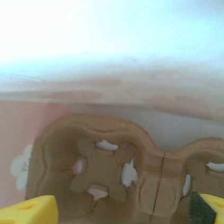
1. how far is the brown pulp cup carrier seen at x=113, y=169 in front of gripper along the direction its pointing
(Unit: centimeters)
10.6 centimeters
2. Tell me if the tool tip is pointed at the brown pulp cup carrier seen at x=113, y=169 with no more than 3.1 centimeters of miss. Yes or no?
no
